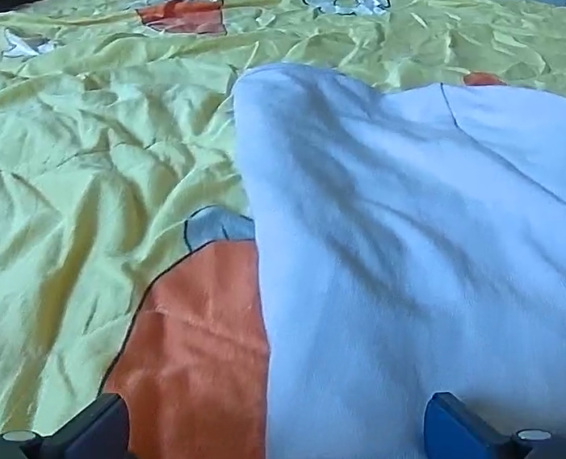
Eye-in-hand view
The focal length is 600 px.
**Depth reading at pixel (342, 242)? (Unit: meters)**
0.201

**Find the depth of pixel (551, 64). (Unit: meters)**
0.488

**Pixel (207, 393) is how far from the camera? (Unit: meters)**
0.183

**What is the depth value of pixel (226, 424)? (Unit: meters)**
0.173

